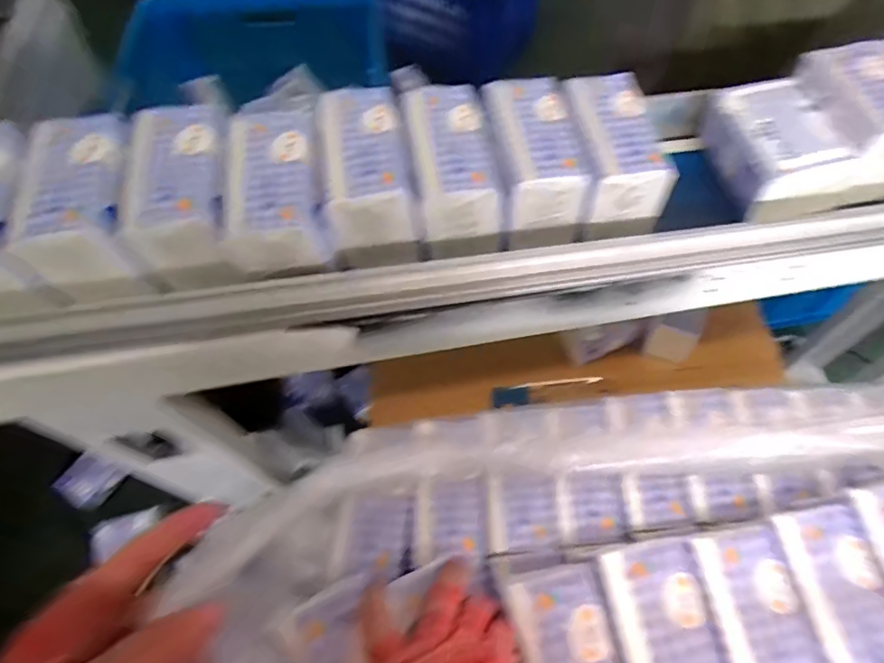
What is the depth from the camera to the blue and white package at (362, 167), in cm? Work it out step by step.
Opposite edges: (348, 88), (375, 267)
Actual span across the view: about 14.8 cm
Span in pixels = sqrt((375 - 348)^2 + (267 - 88)^2) = 181 px
Focal length: about 520 px
Depth = focal length * actual span / span in pixels = 520 * 14.8 / 181 = 42.5 cm
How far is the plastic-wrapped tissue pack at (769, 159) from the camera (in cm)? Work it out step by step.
Opposite edges: (705, 152), (856, 152)
Actual span across the view: about 14.1 cm
Span in pixels = 856 - 705 = 151 px
Depth = focal length * actual span / span in pixels = 520 * 14.1 / 151 = 48.6 cm
